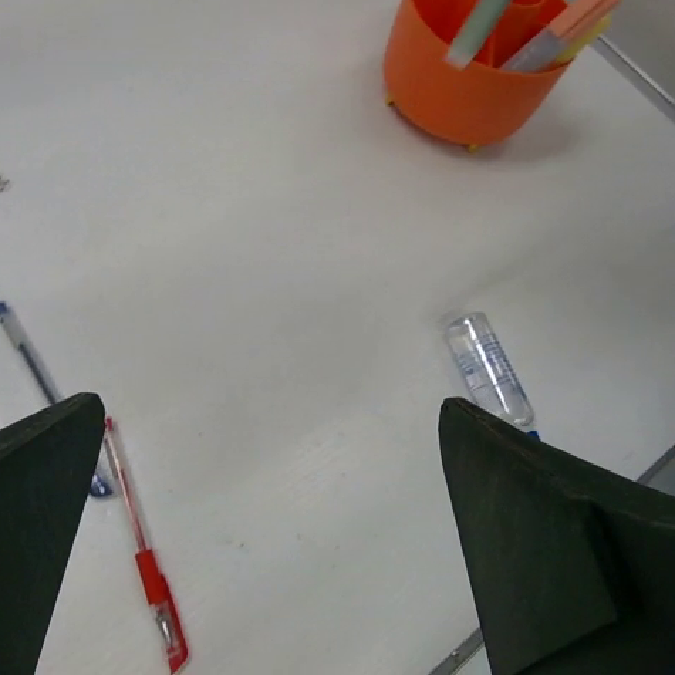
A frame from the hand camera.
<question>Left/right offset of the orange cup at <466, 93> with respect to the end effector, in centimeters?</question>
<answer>right by 14.3</answer>
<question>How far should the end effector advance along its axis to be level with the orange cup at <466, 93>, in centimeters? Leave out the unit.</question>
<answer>34.5</answer>
